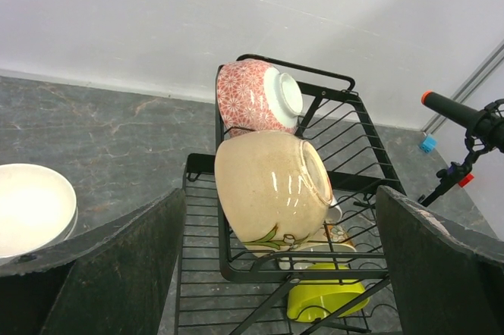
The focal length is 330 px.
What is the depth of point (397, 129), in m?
0.960
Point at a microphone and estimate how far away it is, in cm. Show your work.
Pixel: (500, 133)
Opposite edges: (474, 136), (486, 110)
Apparent size = sqrt((486 - 474)^2 + (136 - 110)^2) = 29 px
Physical size: about 4.4 cm
Distance from the camera = focal length * physical size / apparent size = 330 * 4.4 / 29 = 50.1 cm
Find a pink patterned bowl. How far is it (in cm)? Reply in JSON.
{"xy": [259, 99], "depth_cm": 33.0}
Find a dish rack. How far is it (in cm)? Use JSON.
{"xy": [225, 272], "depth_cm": 23.8}
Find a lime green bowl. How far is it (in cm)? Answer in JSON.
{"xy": [315, 300], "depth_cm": 44.7}
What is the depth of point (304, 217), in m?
0.254
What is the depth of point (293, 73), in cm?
75.9
